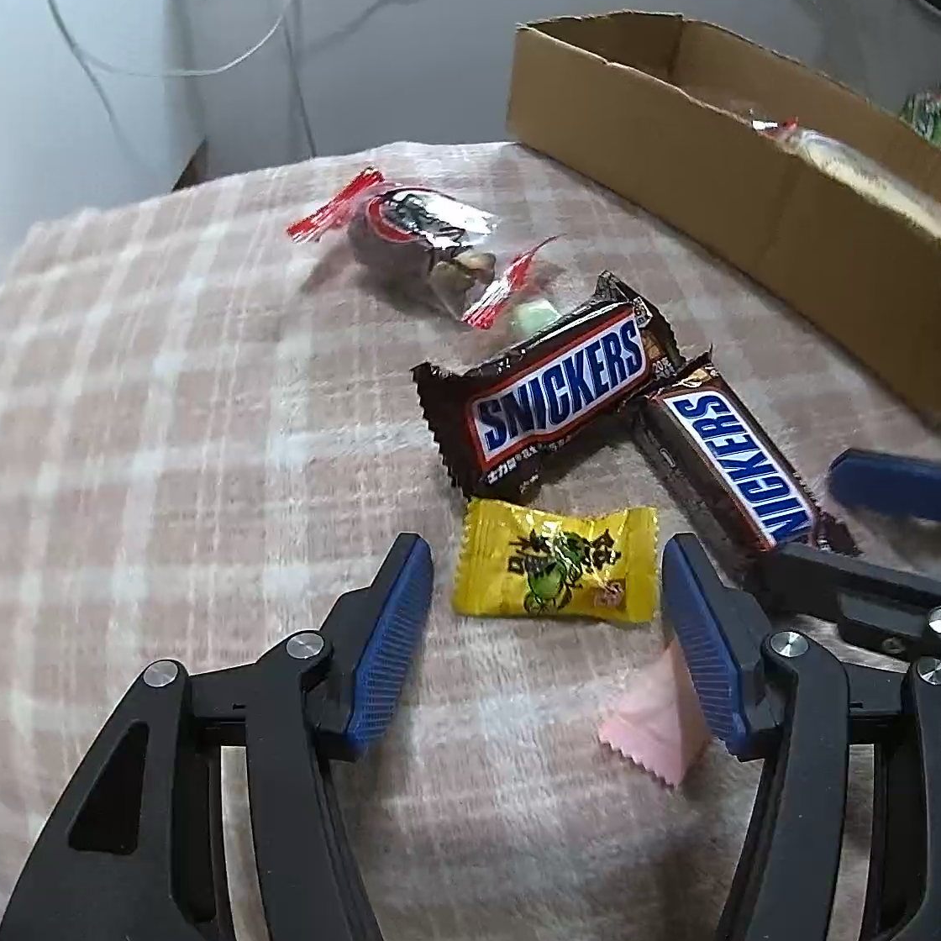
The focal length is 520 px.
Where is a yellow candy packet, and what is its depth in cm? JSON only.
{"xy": [522, 559], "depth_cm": 11.5}
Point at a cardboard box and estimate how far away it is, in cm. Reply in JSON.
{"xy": [601, 90], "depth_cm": 18.1}
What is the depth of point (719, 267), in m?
0.199
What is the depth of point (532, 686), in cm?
10.5
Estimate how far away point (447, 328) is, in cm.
16.3
